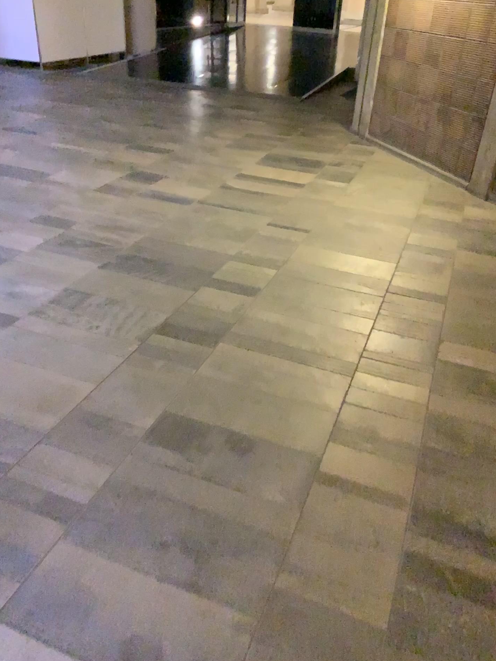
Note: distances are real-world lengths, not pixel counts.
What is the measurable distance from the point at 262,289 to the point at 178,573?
1681mm

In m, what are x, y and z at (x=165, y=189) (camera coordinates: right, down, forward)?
(-0.62, -1.07, 4.20)

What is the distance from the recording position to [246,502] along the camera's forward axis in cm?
173

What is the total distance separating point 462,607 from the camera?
58.0 inches

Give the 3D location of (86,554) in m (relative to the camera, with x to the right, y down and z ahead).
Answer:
(-0.44, 0.61, 1.54)

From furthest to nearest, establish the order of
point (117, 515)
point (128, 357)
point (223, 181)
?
1. point (223, 181)
2. point (128, 357)
3. point (117, 515)

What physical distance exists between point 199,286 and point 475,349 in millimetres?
1377

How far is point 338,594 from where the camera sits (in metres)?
1.48

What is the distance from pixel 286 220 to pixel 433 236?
0.98 meters

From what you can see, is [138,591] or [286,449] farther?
[286,449]

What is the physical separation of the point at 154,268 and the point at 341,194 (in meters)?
1.91

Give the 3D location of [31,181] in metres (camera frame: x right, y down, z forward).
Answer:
(-1.64, -1.13, 4.20)

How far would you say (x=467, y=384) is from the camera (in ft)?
7.53

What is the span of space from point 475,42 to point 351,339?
10.1ft

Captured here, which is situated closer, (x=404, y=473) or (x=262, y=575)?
(x=262, y=575)

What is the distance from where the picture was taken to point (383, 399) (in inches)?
86.7

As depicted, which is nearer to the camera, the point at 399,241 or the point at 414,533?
the point at 414,533

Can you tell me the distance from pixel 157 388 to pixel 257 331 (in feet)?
1.96

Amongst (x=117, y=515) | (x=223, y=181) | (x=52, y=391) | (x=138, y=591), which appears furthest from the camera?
(x=223, y=181)

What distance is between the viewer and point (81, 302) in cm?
272

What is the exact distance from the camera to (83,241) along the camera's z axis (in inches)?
131

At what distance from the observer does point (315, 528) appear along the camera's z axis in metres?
1.66

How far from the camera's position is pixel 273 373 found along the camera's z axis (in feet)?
7.55
